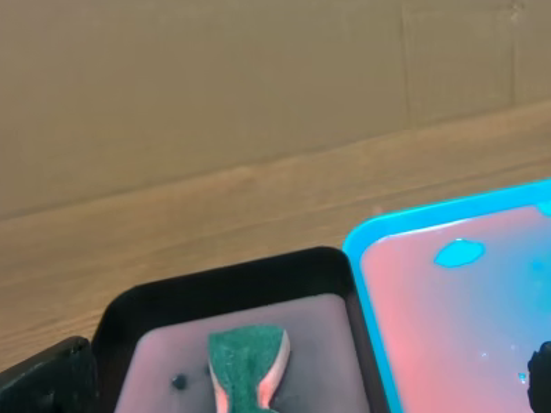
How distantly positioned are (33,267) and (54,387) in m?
0.50

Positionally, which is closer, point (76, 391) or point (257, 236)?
point (76, 391)

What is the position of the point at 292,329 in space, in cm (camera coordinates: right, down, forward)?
(1.3, 9.2, 33.5)

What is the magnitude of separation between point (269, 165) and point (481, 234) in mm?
310

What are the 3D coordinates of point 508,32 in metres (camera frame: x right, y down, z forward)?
(0.300, -0.224, 0.548)

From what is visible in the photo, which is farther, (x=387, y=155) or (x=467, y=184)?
(x=387, y=155)

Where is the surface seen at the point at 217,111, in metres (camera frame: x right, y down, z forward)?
(-0.075, -0.125, 0.597)

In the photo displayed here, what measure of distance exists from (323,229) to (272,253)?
0.06 m

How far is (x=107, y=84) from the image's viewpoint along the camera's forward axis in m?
0.58

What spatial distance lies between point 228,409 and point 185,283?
12.0 centimetres

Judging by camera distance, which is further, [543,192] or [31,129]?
[31,129]

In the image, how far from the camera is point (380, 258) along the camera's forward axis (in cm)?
38.0

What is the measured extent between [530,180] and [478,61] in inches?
8.41

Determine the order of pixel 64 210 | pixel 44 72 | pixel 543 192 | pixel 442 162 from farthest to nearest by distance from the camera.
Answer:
pixel 64 210 → pixel 44 72 → pixel 442 162 → pixel 543 192

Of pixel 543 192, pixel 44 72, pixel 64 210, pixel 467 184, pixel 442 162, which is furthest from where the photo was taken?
pixel 64 210

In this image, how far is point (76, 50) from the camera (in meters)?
0.56

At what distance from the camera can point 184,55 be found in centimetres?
56.4

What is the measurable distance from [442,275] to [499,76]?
367 mm

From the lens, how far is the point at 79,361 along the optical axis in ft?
0.30

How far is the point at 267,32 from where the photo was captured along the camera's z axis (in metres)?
0.55

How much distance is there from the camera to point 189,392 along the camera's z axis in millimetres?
309

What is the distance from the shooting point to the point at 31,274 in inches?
20.17

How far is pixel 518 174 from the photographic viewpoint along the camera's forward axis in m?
0.44
